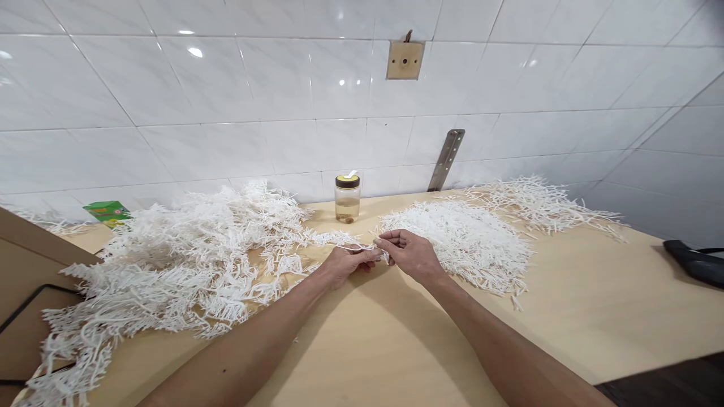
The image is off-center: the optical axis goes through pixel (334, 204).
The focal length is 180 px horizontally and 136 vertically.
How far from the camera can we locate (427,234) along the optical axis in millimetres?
431

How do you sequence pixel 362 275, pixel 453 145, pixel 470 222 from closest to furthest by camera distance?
pixel 362 275 → pixel 470 222 → pixel 453 145

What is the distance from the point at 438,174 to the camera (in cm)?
69.5

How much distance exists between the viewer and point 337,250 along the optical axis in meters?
0.354

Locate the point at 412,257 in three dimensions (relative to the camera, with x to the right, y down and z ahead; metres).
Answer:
(0.132, 0.119, 0.302)

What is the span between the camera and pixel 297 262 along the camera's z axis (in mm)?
394

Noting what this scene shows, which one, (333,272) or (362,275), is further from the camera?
(362,275)

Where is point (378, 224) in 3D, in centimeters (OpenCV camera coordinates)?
(13.1, 8.0, 53.3)

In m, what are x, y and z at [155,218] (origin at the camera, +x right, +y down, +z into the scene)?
(-0.461, 0.049, 0.463)

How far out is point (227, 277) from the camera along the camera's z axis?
353 mm

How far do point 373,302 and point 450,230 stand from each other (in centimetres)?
29.8

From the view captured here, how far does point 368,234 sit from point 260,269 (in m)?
0.290

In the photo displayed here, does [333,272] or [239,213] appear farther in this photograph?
[239,213]

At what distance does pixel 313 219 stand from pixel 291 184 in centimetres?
19.0

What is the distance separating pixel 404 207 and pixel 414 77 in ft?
1.564

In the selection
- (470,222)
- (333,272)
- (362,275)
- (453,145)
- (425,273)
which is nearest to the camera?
(425,273)

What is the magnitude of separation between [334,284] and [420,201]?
49.8cm

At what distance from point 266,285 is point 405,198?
0.575 meters

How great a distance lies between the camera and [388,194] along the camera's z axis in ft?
2.386

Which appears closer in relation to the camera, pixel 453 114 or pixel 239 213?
pixel 239 213

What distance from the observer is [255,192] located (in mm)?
532

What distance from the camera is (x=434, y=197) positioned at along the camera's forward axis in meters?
0.675

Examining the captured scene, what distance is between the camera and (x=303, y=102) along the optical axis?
46.5cm
